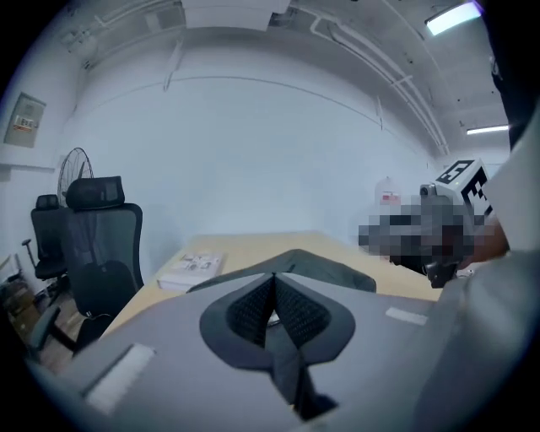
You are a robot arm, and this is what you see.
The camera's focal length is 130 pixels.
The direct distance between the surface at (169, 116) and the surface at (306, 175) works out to 1.208 m.
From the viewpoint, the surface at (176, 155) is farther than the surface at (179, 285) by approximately 0.462 m.
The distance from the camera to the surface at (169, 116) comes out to 0.687 m.
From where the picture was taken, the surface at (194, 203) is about 0.838 m away.
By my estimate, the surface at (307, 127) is 0.958 m from the camera.
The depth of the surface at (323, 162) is 1.029 m.
